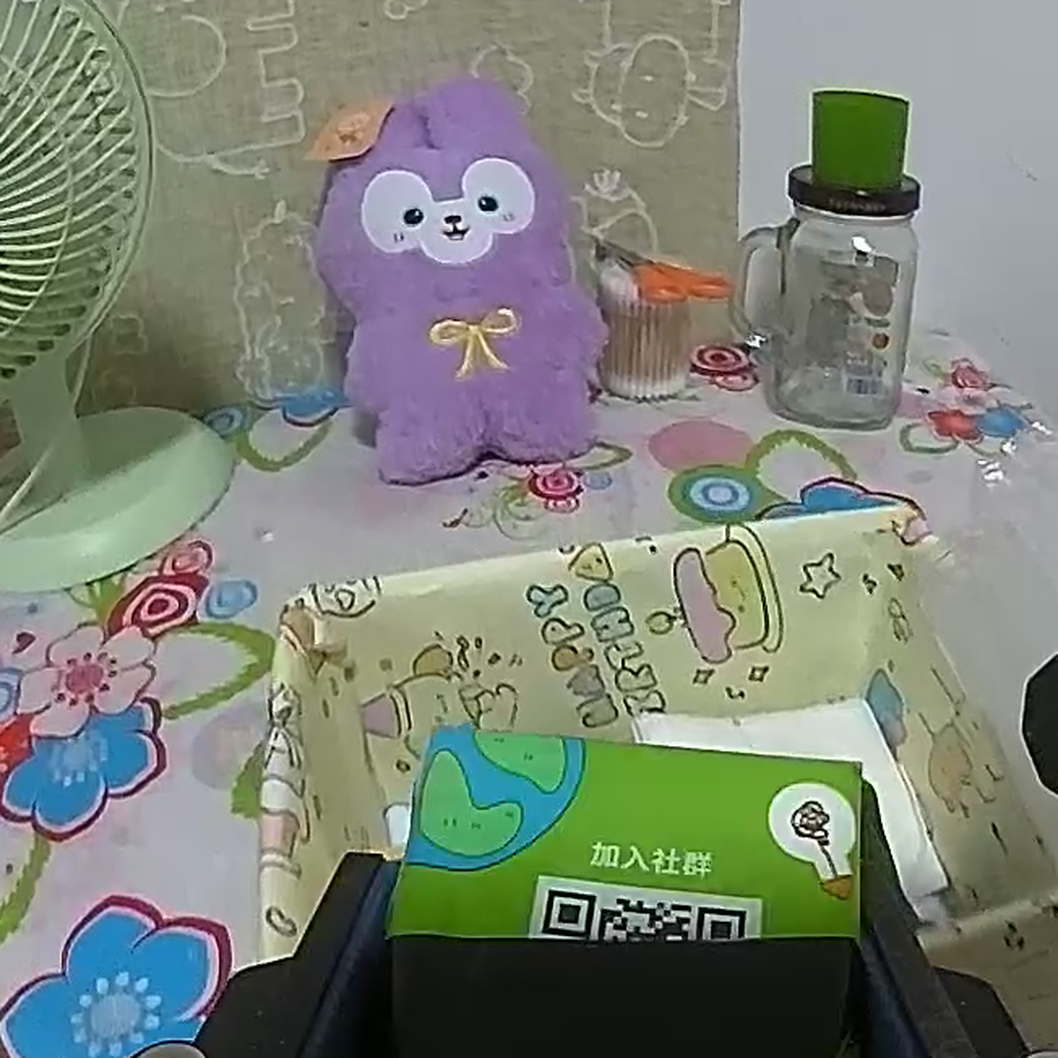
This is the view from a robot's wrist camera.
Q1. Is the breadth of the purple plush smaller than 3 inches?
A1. no

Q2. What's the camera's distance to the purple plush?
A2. 18.9 inches

